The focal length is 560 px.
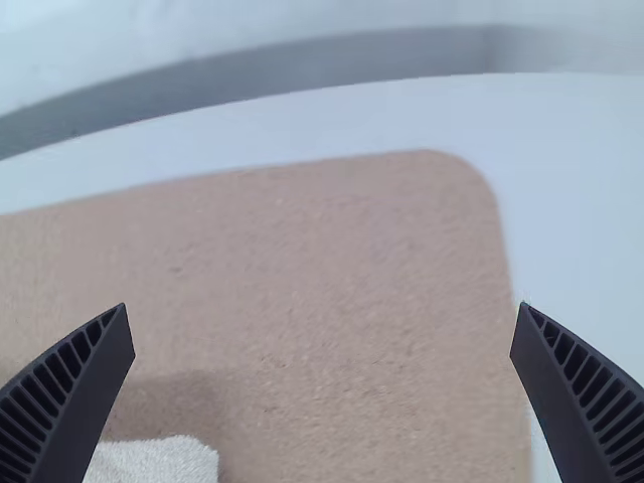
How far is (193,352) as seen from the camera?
0.287 m

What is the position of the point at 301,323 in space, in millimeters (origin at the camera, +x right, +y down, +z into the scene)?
(-14, 36, 288)

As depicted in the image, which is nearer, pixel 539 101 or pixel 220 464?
pixel 220 464

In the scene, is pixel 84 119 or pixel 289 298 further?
pixel 84 119

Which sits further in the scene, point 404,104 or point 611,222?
point 404,104

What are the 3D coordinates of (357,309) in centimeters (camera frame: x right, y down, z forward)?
(1.5, 2.9, 28.8)

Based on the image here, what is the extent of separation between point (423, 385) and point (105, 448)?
0.579 feet

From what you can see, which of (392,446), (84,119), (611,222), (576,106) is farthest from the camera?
(84,119)

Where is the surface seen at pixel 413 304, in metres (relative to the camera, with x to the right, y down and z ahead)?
(0.044, 0.026, 0.286)

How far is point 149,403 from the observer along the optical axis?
278 millimetres

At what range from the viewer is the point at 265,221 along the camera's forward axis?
31.3 centimetres

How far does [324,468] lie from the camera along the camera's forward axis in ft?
0.841

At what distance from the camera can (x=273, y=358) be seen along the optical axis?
0.282 m

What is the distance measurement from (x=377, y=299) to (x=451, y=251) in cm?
4.8

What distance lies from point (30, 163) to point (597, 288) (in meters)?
0.397

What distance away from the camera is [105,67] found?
651mm

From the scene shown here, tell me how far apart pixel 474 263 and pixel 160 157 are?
0.206 meters

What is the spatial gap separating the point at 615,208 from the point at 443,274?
0.396ft

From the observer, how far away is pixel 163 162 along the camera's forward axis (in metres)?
0.341

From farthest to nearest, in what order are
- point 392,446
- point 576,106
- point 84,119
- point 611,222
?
point 84,119
point 576,106
point 611,222
point 392,446

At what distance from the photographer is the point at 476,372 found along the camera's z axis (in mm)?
268

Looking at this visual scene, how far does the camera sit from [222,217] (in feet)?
1.039

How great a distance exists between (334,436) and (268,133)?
18.7cm
